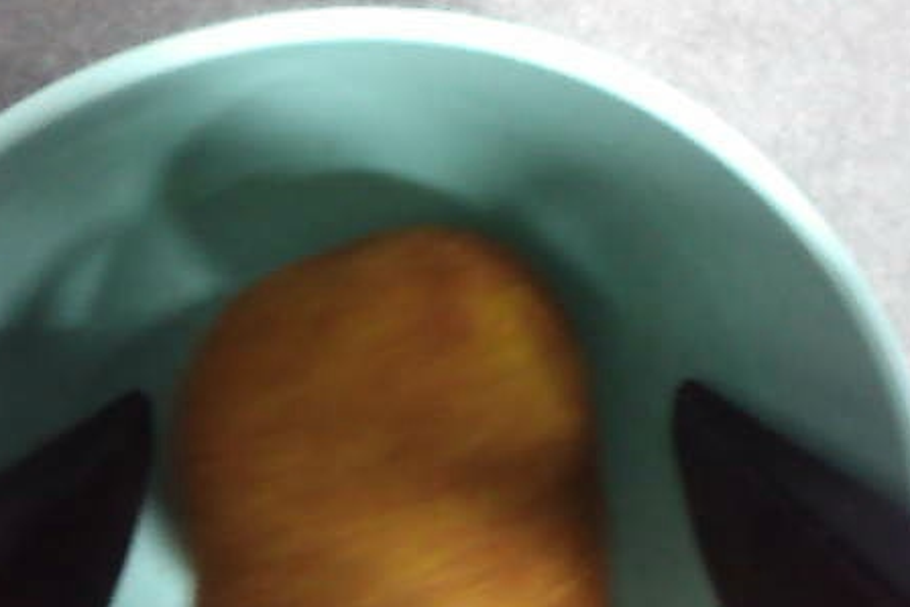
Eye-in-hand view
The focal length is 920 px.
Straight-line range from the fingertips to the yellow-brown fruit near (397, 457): 21 mm.
